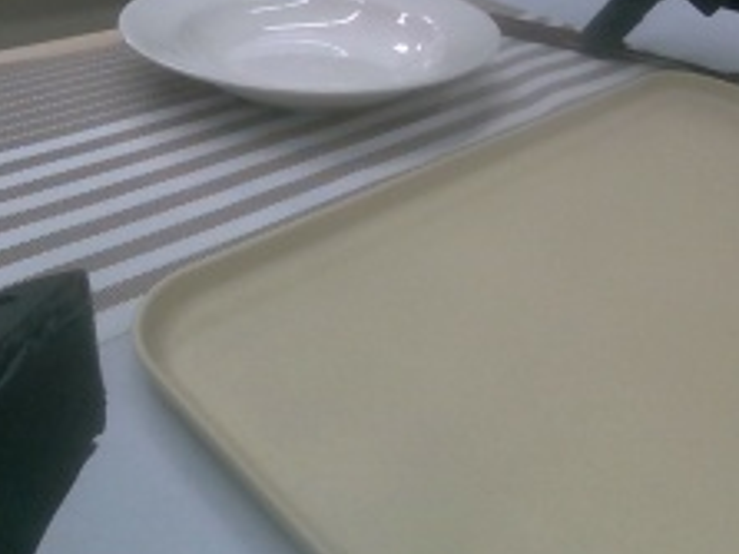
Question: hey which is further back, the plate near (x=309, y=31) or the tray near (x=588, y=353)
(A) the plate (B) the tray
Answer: (A)

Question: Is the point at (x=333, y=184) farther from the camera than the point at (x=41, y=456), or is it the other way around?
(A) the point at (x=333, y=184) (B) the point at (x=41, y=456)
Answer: (A)

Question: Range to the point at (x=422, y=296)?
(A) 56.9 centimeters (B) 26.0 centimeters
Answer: (B)

